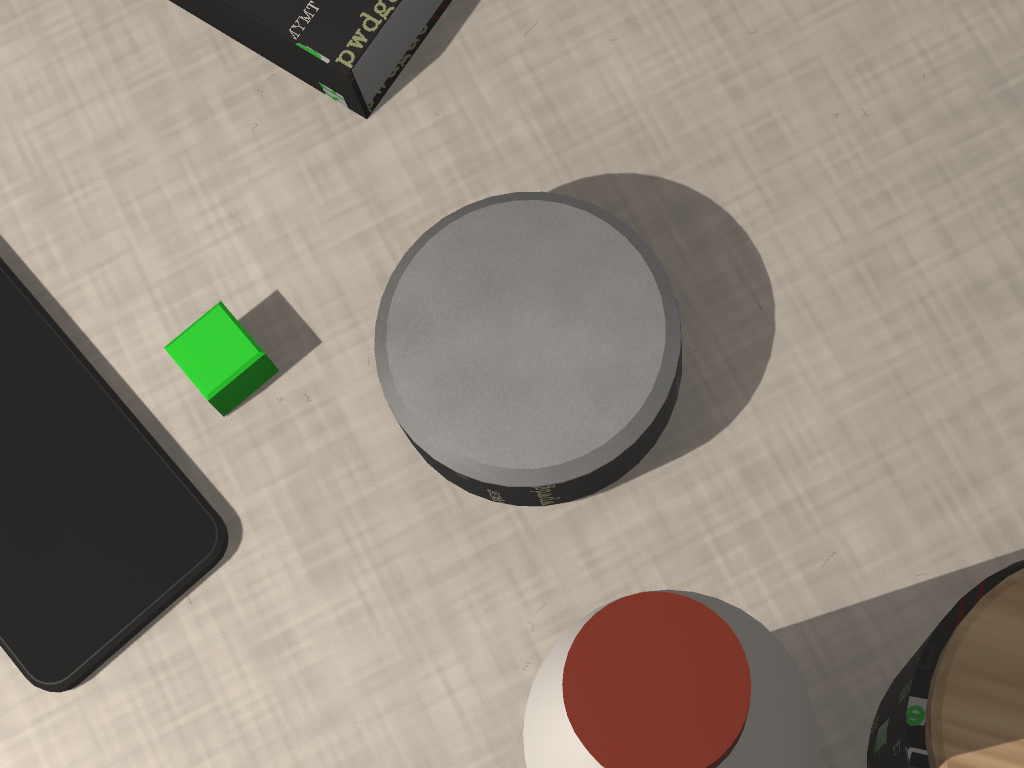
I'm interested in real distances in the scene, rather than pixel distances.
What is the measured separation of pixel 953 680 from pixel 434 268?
0.203 metres

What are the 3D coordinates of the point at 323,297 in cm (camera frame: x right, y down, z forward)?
(-5.6, -2.6, 57.7)

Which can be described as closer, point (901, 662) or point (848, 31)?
point (901, 662)

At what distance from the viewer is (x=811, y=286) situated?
22.14 inches

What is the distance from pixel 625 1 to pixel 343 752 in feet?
0.787

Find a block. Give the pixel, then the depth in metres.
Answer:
(221,359), 0.552 metres

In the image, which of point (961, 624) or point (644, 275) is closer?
point (961, 624)

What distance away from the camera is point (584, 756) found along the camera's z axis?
1.185ft

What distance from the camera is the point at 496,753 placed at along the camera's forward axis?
537 mm

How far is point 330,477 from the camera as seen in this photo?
0.562 m

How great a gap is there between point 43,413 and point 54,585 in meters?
0.051

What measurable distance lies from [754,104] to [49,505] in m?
0.238

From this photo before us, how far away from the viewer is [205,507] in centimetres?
55.5

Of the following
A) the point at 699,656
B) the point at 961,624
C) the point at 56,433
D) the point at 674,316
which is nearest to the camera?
the point at 699,656

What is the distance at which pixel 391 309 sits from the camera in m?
0.536

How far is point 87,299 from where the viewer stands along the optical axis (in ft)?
1.915

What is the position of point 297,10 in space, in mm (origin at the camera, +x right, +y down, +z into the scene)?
(-62, -109, 565)

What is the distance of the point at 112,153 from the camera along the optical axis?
0.596 metres
